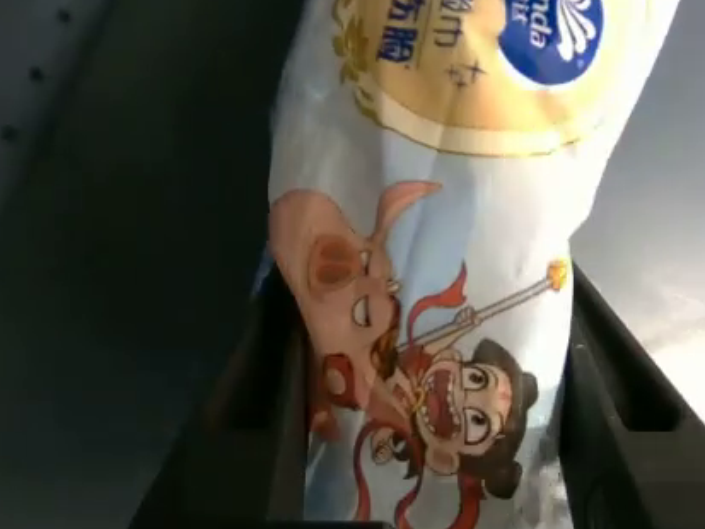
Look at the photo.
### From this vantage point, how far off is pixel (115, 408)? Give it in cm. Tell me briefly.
21.6 centimetres or so.

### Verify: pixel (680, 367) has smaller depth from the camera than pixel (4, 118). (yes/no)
yes

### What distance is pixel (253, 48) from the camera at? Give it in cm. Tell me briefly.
21.8 centimetres.

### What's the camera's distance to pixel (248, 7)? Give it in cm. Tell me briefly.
Depth: 21.8 centimetres.

